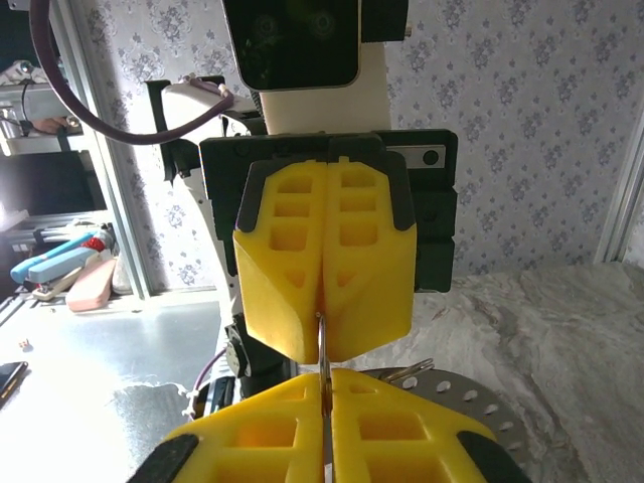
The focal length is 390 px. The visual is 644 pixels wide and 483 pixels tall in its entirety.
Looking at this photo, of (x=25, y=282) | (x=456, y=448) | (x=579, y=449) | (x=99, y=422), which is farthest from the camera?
(x=25, y=282)

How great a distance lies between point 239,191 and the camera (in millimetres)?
158

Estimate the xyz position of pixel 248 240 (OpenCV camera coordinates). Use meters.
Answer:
(-0.020, 0.000, 0.107)

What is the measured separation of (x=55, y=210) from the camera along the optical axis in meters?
1.16

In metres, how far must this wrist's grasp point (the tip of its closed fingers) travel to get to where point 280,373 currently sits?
0.42

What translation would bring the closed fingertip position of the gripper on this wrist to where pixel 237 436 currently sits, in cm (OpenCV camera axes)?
(-1.6, -0.1, -2.5)

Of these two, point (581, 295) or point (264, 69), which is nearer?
point (264, 69)

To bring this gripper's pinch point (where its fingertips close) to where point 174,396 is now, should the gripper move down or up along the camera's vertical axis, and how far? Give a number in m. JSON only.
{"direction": "down", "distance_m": 0.186}

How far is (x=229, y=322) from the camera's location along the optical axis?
0.48m

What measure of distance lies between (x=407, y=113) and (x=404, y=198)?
25.69 inches

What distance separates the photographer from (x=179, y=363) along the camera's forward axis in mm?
620

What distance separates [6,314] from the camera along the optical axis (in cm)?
76.1

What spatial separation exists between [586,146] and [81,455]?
992mm

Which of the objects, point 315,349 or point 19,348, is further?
point 19,348

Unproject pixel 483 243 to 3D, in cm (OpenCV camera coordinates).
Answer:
(34.8, 0.2, 85.2)

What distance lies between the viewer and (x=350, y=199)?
119 millimetres

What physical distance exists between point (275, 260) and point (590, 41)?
0.85 m

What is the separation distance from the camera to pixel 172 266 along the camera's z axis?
2.612ft

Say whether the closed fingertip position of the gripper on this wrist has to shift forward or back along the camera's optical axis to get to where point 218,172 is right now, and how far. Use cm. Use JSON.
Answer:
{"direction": "forward", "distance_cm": 6.1}

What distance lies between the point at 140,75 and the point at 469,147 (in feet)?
1.97

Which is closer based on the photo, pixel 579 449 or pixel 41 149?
pixel 579 449

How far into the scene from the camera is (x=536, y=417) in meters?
0.50

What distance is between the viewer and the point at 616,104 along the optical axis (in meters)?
0.75

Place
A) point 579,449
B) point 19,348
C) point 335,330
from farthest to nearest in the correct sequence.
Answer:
point 19,348, point 579,449, point 335,330

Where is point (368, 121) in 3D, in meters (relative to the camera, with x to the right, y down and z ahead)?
(0.018, -0.049, 0.159)

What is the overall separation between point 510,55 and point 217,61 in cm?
51.1

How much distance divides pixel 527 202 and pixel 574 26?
32.7cm
